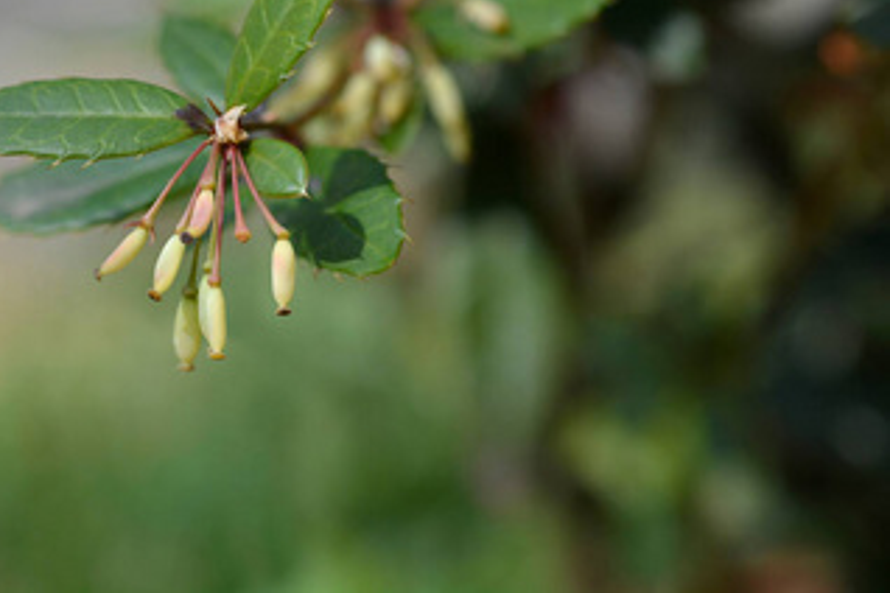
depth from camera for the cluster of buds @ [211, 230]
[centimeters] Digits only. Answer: 22.4
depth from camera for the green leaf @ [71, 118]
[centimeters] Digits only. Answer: 21.7
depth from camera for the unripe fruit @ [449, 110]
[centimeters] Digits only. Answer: 25.8
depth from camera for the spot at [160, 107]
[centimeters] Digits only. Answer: 21.9
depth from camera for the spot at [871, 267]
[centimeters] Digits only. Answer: 34.7
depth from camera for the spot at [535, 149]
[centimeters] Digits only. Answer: 34.6
